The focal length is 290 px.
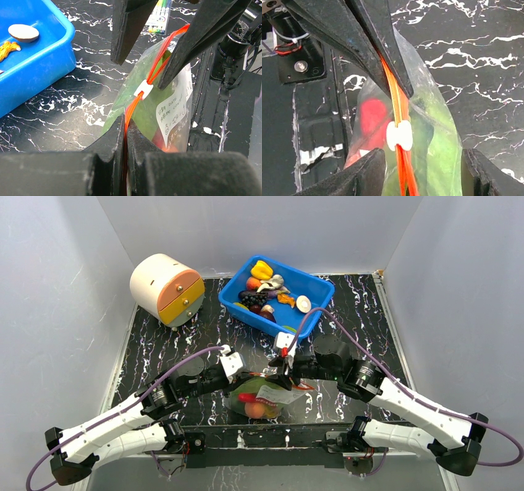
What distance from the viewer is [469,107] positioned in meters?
0.427

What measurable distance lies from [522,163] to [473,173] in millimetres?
330

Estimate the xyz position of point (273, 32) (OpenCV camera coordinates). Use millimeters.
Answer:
(-191, -106, 507)

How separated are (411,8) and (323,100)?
0.218 metres

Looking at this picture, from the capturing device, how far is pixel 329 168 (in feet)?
1.346

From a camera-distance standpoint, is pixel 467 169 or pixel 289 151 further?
pixel 289 151

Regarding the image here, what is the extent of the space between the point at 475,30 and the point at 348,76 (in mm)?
227

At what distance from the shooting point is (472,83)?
443mm

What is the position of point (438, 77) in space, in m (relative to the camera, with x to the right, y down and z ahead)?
(0.073, -0.033, 0.452)

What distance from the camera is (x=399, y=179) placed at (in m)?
0.147

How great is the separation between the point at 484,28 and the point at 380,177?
41.7cm

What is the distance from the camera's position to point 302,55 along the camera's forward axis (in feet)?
1.581

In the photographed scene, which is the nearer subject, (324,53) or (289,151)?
(289,151)

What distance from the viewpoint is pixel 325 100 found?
0.454 meters

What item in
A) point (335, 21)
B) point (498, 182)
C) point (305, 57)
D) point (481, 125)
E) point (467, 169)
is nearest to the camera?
point (498, 182)

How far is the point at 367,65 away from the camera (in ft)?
0.501

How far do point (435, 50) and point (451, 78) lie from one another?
5.8 cm

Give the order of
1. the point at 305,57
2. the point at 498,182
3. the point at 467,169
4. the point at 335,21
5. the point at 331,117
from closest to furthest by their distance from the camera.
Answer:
1. the point at 498,182
2. the point at 467,169
3. the point at 335,21
4. the point at 331,117
5. the point at 305,57

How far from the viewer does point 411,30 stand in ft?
1.616

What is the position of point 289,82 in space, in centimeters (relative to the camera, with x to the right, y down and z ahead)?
(-15.5, -2.3, 46.7)

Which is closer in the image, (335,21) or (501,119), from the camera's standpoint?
(335,21)

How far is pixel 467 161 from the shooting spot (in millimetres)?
118

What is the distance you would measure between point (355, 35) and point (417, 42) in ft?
1.152
